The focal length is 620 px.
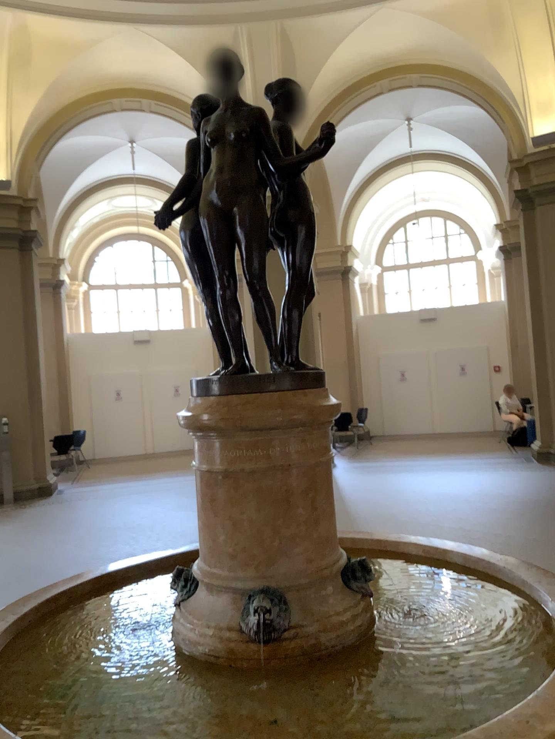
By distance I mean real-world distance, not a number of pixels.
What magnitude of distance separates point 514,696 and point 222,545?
0.85 m

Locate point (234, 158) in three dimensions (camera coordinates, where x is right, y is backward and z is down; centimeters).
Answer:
(-13, -184, -62)

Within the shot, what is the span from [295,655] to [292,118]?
168 centimetres

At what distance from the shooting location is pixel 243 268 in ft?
6.07

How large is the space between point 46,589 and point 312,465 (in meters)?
1.20

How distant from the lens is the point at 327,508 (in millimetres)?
1911

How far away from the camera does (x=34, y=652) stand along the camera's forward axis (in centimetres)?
209

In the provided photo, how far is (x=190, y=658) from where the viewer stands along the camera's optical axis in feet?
5.90

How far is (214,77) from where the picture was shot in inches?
74.7

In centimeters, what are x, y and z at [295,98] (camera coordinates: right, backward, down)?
(5, -209, -91)

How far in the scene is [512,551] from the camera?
3633 millimetres

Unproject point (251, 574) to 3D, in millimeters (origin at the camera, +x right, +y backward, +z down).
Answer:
(-79, -1795, 601)

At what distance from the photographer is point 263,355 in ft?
6.30

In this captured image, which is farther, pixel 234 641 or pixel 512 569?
pixel 512 569

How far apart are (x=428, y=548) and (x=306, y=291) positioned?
48.6 inches

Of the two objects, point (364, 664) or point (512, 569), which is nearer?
point (364, 664)

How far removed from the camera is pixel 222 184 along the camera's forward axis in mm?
1838

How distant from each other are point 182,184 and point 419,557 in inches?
68.2

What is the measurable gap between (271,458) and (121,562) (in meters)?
1.21

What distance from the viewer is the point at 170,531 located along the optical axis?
4828 millimetres
